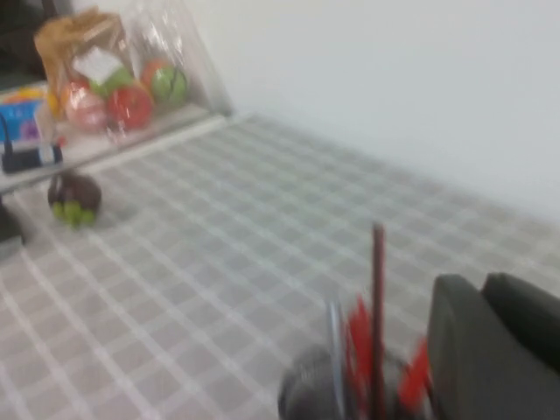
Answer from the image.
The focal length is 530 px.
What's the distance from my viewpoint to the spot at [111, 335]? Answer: 443 millimetres.
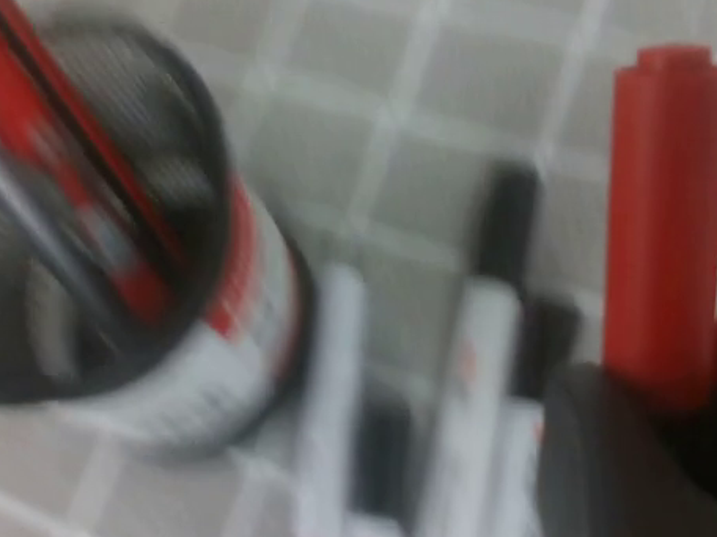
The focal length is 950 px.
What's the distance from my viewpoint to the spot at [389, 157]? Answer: 316 millimetres.
